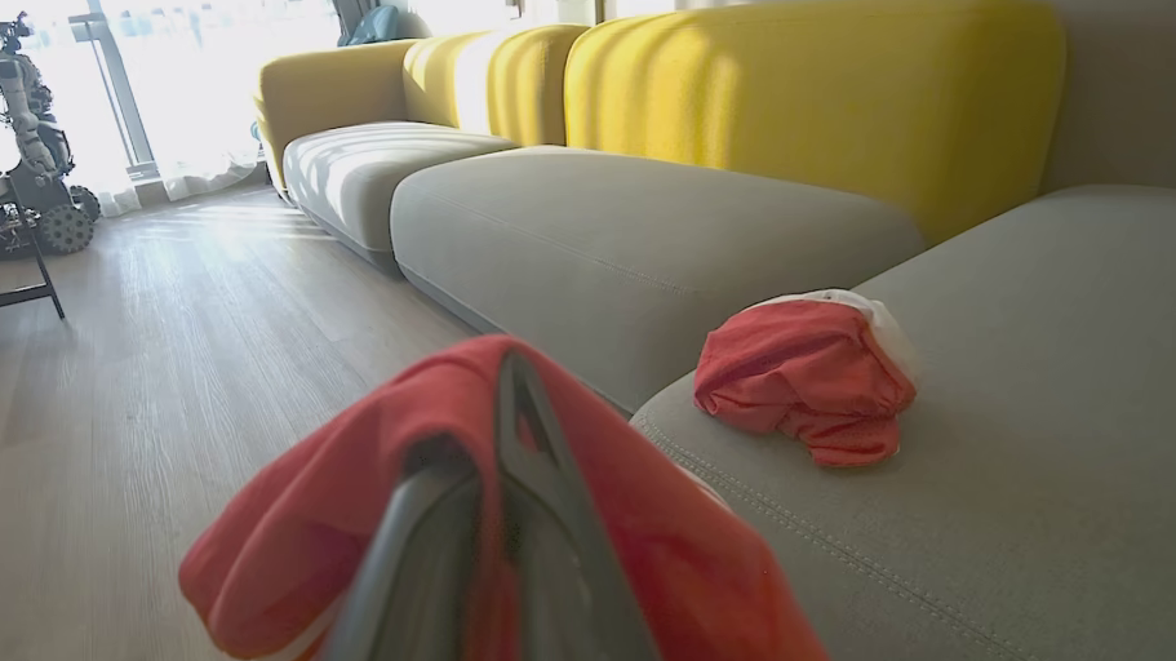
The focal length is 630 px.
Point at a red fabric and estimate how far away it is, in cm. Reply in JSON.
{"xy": [800, 376], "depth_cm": 48.5}
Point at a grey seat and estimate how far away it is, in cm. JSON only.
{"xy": [1087, 531], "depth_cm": 39.3}
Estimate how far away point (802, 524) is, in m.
0.467
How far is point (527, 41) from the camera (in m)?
2.004
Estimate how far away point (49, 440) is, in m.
1.342
